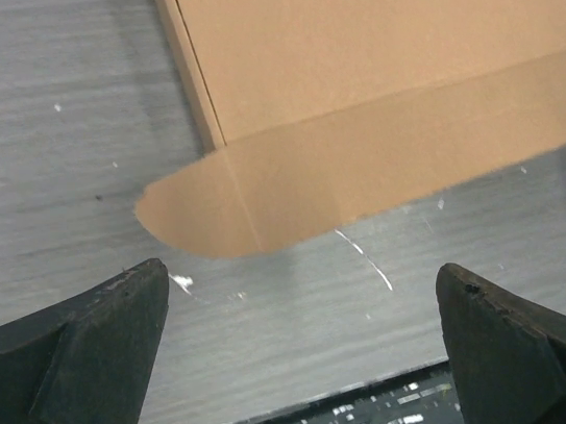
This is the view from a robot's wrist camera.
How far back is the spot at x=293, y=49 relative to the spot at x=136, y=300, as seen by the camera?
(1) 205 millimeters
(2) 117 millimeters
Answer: 2
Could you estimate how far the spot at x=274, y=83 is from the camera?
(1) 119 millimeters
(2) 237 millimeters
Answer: 2
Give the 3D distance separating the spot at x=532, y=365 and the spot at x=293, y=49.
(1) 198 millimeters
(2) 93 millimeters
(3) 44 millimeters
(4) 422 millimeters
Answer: 1
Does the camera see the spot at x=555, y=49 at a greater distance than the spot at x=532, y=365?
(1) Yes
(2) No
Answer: 1
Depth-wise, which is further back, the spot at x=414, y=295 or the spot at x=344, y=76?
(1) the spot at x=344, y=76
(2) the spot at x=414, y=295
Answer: 2
